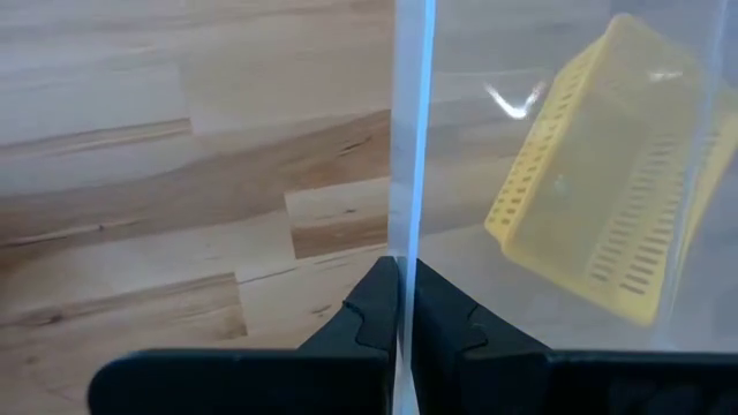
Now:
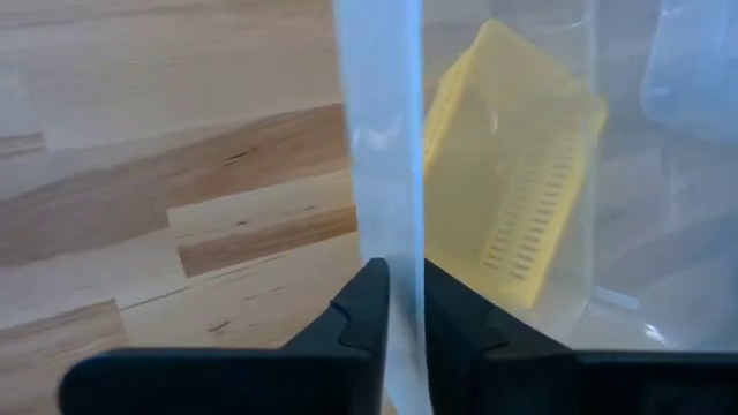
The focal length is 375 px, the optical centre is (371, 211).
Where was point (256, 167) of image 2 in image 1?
[368, 159]
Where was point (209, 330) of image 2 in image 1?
[313, 312]
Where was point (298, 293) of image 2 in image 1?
hidden
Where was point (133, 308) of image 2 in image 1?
[249, 282]
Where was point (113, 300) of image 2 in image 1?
[232, 273]
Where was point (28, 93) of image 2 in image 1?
[183, 83]
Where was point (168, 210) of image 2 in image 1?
[286, 194]
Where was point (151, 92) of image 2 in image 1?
[281, 84]
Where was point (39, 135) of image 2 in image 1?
[187, 120]
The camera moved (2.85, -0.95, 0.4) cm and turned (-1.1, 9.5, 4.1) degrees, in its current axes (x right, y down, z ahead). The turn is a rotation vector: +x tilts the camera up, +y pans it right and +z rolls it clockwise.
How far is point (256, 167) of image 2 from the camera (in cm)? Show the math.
Match in image 1: (368, 159)
Lens distortion: small
Without the rotation = (368, 159) rotated by (1.1, -9.5, -4.1) degrees = (301, 153)
Parallax in x = 301 - 256 = 45 px
Pixels from centre = 301 - 371 = -70 px
Depth = (focal length * move right - pixels from centre * move ahead) / parallax = (375 * 2.85 - (-70) * 0.4) / 45 = (1068.75 - (-28)) / 45 = 1096.75 / 45 = 24.4 cm
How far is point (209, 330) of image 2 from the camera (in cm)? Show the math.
Match in image 1: (313, 312)
Lens distortion: small
Without the rotation = (313, 312) rotated by (1.1, -9.5, -4.1) degrees = (255, 314)
Parallax in x = 255 - 209 = 46 px
Pixels from centre = 255 - 371 = -116 px
Depth = (focal length * move right - pixels from centre * move ahead) / parallax = (375 * 2.85 - (-116) * 0.4) / 46 = (1068.75 - (-46.4)) / 46 = 1115.15 / 46 = 24.2 cm
